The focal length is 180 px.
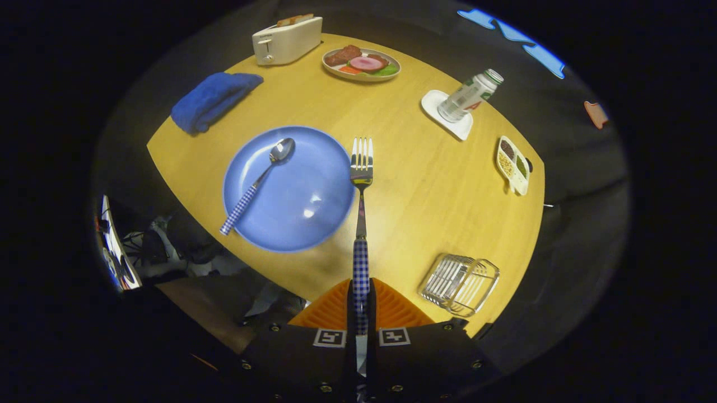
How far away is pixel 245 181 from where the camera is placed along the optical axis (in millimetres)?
245

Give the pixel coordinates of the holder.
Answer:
(459,284)

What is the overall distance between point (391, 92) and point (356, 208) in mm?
311

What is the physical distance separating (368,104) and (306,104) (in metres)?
0.125

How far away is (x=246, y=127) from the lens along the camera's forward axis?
0.271 m

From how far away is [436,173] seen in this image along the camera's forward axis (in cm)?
31.2

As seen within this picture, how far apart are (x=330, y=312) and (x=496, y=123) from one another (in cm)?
62.0

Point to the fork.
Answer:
(361, 224)

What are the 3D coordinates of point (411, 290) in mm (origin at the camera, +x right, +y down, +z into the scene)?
(85, 174, 274)

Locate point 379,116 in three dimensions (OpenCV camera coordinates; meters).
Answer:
(0.031, -0.197, 0.314)

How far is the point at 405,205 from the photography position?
294 mm

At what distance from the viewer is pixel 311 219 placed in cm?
26.1

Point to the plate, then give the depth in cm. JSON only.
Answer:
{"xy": [302, 207], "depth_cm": 26.3}

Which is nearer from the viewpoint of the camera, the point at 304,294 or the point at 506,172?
the point at 304,294

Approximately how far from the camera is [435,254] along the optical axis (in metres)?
0.289

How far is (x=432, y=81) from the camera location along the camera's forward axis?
36.1 centimetres

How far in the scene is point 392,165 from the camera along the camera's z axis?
0.988 feet

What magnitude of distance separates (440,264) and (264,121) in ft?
1.451

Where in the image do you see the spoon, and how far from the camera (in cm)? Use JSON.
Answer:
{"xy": [282, 151], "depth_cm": 24.9}

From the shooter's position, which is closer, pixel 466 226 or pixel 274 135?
pixel 274 135

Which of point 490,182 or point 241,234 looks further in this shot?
point 490,182
